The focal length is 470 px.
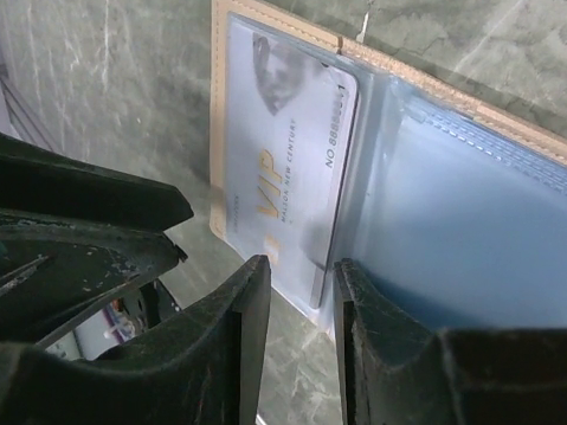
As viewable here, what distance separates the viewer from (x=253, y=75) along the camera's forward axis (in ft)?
0.523

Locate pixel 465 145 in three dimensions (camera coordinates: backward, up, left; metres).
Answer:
(-0.103, 0.015, -0.042)

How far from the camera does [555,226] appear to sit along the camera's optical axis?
9.2cm

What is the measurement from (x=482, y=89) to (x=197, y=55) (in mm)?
127

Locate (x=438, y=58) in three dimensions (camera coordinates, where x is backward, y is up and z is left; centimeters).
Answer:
(-10.3, 3.5, -3.5)

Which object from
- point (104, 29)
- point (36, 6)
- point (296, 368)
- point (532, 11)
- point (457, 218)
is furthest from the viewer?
point (36, 6)

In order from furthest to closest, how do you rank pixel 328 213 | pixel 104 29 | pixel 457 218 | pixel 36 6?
1. pixel 36 6
2. pixel 104 29
3. pixel 328 213
4. pixel 457 218

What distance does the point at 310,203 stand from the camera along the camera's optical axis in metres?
0.155

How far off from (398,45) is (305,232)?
73mm

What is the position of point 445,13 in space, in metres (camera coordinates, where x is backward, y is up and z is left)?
(-0.098, 0.043, -0.035)

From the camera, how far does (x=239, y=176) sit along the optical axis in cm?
19.0

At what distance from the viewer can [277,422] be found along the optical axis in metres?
0.246

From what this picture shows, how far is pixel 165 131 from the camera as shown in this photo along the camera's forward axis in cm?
24.1

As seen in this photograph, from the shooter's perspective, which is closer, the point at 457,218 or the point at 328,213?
the point at 457,218

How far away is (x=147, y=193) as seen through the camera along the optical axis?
170 mm

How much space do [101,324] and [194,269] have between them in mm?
304

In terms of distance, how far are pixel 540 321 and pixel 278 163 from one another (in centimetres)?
9.5

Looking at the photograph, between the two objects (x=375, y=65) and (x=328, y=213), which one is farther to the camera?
(x=328, y=213)

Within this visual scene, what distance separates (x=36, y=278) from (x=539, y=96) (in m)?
0.152

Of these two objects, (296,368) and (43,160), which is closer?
(43,160)

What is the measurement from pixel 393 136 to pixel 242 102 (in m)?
0.070

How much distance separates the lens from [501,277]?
107 millimetres

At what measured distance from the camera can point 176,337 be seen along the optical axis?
0.276 feet
